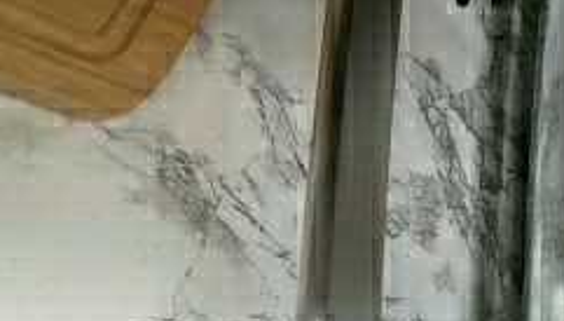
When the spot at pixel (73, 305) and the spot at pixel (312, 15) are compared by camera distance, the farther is the spot at pixel (312, 15).
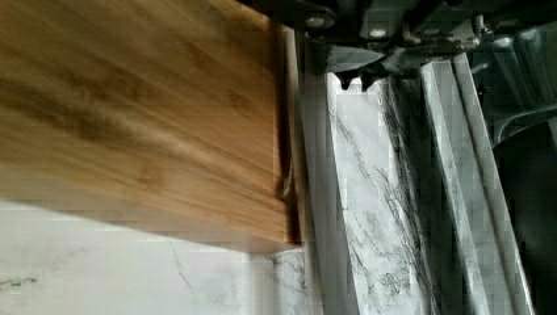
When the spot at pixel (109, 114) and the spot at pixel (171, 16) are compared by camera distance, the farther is the spot at pixel (171, 16).
